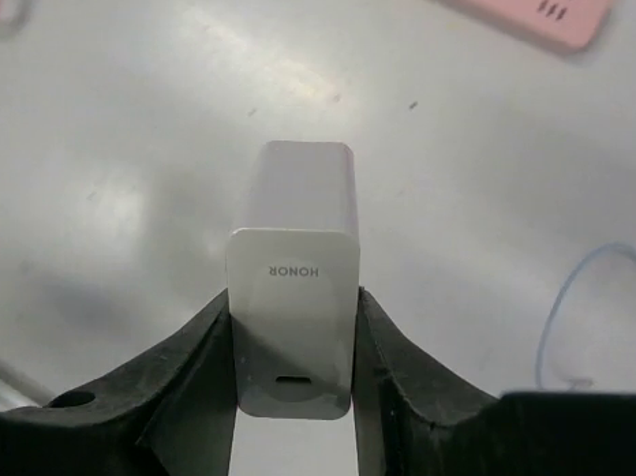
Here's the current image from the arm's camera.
**Question:** How far is it from the surface at (452, 293) over to the white charger block at (294, 306)? Use a full sentence.
**Answer:** The real-world distance between the surface at (452, 293) and the white charger block at (294, 306) is approximately 284 mm.

**Question:** 500 mm: is the surface at (470, 194) farther than that from the camera? Return a boolean.
**Answer:** false

